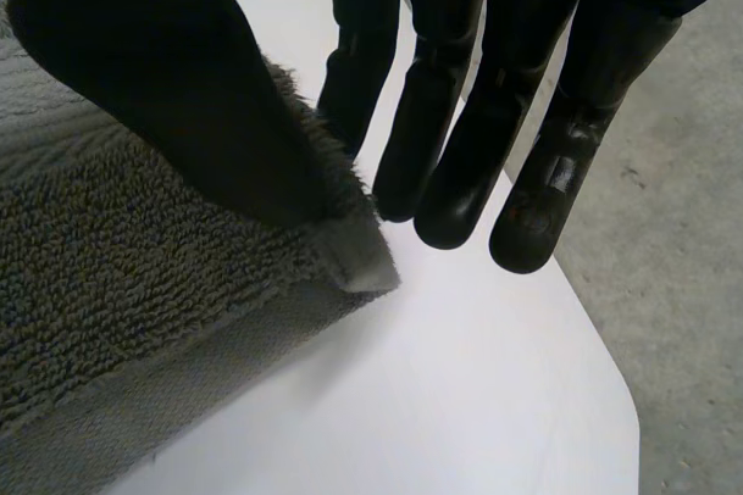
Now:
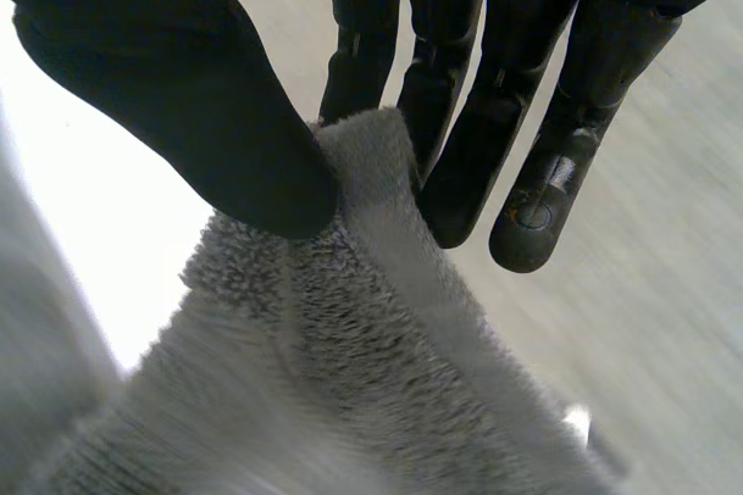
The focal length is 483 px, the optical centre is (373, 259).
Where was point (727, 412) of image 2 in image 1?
out of view
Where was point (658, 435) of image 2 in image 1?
[713, 124]
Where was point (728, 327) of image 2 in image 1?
out of view
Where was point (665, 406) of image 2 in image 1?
[731, 86]
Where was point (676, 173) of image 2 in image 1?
out of view
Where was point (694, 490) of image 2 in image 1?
out of view
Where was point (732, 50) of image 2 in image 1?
out of view
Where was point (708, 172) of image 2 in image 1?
out of view
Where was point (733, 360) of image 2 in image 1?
out of view
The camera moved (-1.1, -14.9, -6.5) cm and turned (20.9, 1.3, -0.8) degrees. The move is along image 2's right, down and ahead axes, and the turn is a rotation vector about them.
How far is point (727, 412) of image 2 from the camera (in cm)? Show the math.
Same point in image 1: out of view, so can't triangulate
Depth ≈ 49.4 cm
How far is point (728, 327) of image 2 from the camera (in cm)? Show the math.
Same point in image 1: out of view, so can't triangulate
Depth ≈ 49.7 cm
